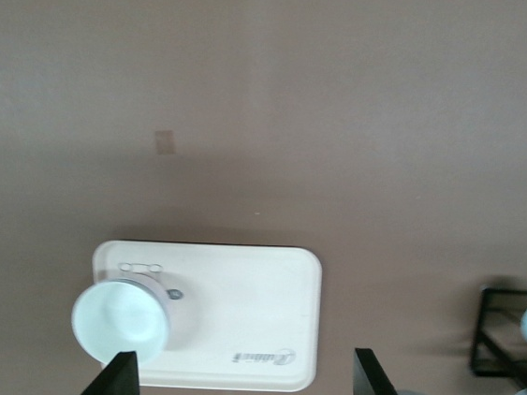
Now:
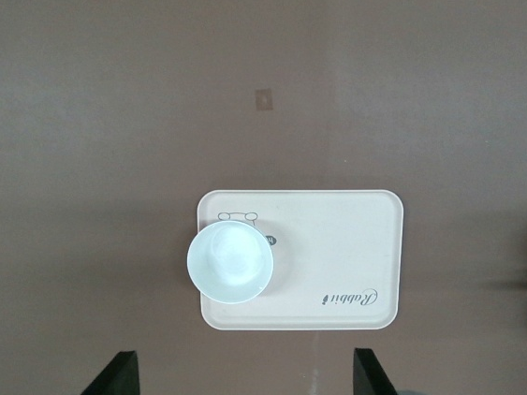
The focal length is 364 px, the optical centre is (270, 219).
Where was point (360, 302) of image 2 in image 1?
[275, 362]
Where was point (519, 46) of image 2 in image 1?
[458, 92]
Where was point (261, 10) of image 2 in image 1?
[160, 40]
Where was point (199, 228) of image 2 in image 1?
[95, 281]
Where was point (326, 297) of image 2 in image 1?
[237, 355]
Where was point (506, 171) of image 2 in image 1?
[440, 231]
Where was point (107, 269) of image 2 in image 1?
[0, 316]
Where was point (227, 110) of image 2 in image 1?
[125, 153]
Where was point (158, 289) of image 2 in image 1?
[57, 339]
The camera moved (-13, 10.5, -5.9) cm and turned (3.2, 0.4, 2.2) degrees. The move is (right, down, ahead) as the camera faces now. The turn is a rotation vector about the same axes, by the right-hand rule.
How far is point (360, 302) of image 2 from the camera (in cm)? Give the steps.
In image 1: (275, 362)
Lens distortion: small
With the camera's turn undone = (275, 362) rotated by (-3.2, -0.4, -2.2) degrees = (279, 386)
Shift in y = 386 − 302 = 84 px
Pixels from centre = 386 − 219 = 167 px
Depth = (focal length × move down − pixels from centre × move ahead) / shift = (364 × 10.5 − 167 × (-5.9)) / 84 = (3822 − (-985.3)) / 84 = 4807.3 / 84 = 57.2 cm
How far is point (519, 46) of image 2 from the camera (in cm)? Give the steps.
In image 1: (458, 92)
Lens distortion: small
With the camera's turn undone = (458, 92) rotated by (-3.2, -0.4, -2.2) degrees = (447, 108)
Shift in x = 447 − 519 = -72 px
Pixels from centre = 447 − 270 = 177 px
Depth = (focal length × move right − pixels from centre × move ahead) / shift = (364 × (-13) − 177 × (-5.9)) / (-72) = (-4732 − (-1044.3)) / (-72) = -3687.7 / (-72) = 51.2 cm
